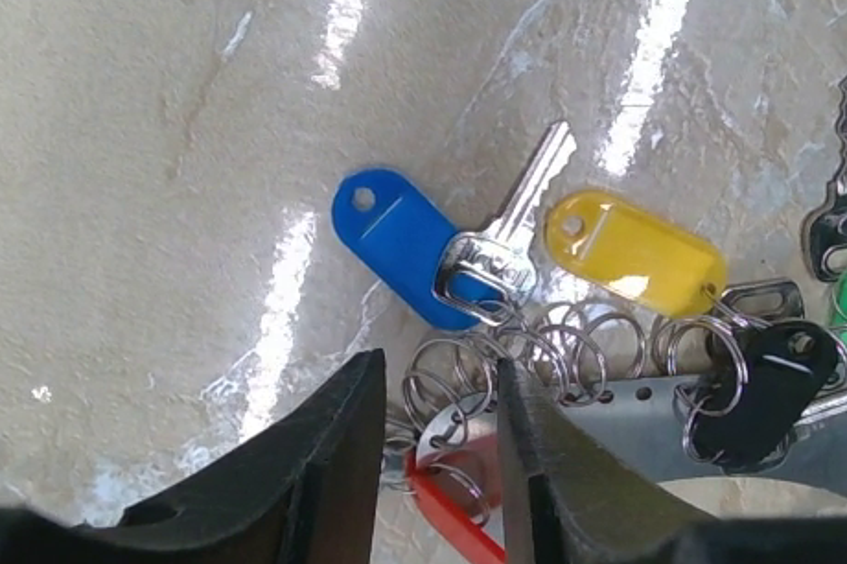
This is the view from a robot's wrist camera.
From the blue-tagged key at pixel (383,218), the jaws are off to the right as seen in the photo.
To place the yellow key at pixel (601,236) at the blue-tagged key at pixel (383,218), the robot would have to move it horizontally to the left in the image.
